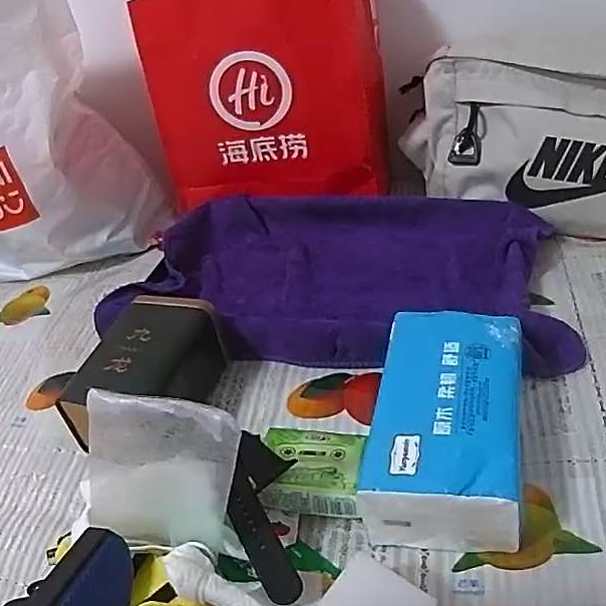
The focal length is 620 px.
Would a person facing the camera see the green packet at <321, 484> to the left of the blue tissue pack?
Answer:
No
Would a hand coming straight in from the right edge of the frame pass the green packet at <321, 484>'s horizontal position before reaching the blue tissue pack's?
Answer:
No
